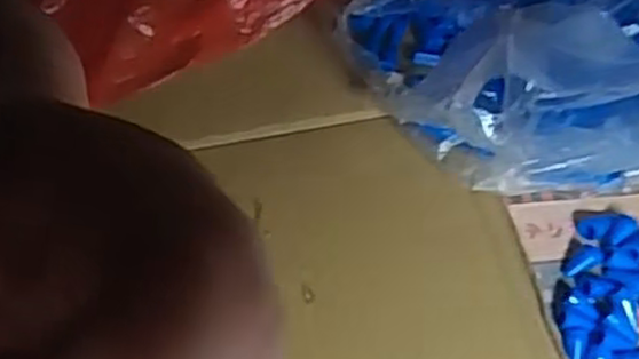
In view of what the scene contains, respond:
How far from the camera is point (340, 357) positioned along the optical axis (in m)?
0.335

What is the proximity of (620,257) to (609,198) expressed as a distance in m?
0.031

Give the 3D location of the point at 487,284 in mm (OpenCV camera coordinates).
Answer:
(70, 45, 357)

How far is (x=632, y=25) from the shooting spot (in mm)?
359

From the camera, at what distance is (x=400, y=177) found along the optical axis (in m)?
0.377

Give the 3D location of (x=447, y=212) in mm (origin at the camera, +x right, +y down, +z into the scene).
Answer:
(55, 15, 371)

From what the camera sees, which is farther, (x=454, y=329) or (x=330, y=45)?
(x=330, y=45)

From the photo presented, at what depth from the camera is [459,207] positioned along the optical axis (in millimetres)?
371

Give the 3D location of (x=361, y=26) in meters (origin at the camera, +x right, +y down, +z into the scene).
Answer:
(0.019, -0.075, 0.413)

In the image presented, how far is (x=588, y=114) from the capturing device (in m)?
0.368

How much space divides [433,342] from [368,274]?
0.038 metres

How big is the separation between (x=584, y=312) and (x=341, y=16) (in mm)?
173

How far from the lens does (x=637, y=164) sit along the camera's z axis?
0.376 m

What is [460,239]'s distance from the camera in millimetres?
366

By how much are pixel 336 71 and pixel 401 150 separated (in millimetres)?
52

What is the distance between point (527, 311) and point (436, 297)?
0.037 meters

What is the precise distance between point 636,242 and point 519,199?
5.1cm

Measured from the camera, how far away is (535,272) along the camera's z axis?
366 mm

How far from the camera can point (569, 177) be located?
37.5 centimetres
